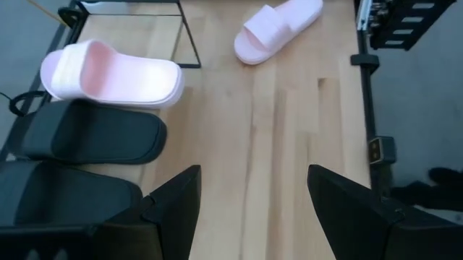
<question>Distance the end effector must still advance to draw even with the pink slide at (89, 72)? (Unit: centimetres) A rough figure will do.</question>
<answer>The pink slide at (89, 72) lies ahead of the gripper tips, along the gripper axis, by 26 centimetres.</answer>
<question>Using the camera on the wrist, should the hand be nudged up or down to point right at the pink slide at (89, 72)?</question>
<answer>To point straight at the pink slide at (89, 72), the robot's hand shifts in its camera picture up.</answer>
<question>Relative to the TCP, is the pink slide at (89, 72) off to the right? True or false?</question>
<answer>False.</answer>
